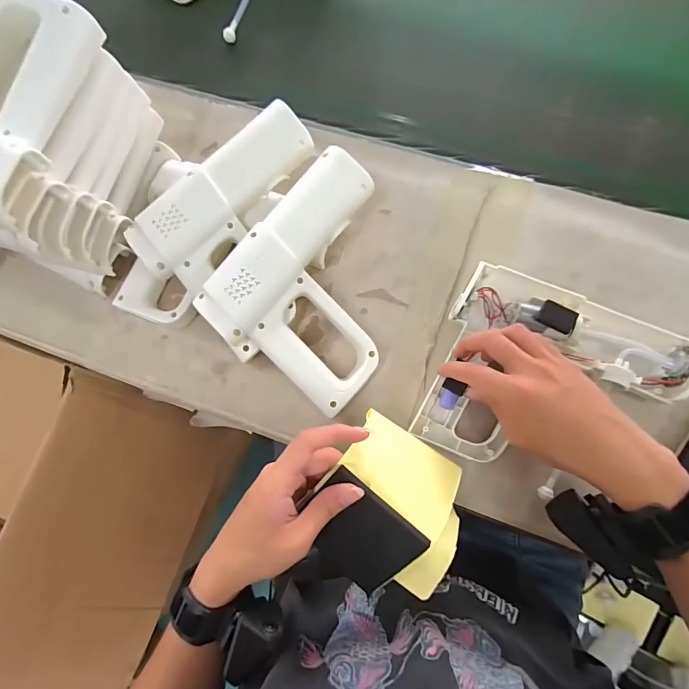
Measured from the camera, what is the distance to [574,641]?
1.439ft

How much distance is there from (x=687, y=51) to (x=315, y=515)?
2.042 feet

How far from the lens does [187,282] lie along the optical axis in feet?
1.391

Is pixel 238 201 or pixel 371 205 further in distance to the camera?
pixel 371 205

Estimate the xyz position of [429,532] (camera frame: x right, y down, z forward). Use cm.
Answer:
(6.6, 14.9, 31.1)

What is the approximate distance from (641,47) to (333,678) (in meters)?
0.691

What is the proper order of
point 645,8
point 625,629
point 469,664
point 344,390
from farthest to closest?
1. point 625,629
2. point 645,8
3. point 344,390
4. point 469,664

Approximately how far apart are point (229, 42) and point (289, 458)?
51.1 centimetres

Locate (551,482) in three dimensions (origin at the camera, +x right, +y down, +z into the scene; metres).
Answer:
(0.194, 0.132, 0.382)

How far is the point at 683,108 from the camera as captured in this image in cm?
47.2

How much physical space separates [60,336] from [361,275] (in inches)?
13.70

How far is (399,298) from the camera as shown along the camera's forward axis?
439 millimetres

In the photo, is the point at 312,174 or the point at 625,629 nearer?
the point at 312,174

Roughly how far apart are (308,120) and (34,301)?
0.378 m

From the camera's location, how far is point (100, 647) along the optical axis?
472mm

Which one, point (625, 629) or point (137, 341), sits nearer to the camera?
point (137, 341)

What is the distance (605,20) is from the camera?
50.3cm

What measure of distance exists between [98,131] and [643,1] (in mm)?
595

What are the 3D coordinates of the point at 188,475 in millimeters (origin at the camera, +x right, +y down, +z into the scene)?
(-225, 191, 563)

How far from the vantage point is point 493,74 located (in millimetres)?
508

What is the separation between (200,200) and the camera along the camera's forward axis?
0.406 metres

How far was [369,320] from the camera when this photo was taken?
443mm

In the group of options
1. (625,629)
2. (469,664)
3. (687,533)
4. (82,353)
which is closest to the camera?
(687,533)
